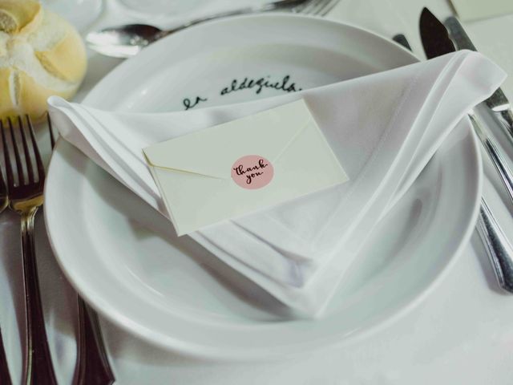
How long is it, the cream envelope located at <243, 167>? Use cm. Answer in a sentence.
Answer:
My estimate is 10.7 cm.
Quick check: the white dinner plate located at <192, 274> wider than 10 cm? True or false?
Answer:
True
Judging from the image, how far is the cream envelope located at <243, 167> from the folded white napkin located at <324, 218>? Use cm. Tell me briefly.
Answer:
Estimated: 6.4 cm.
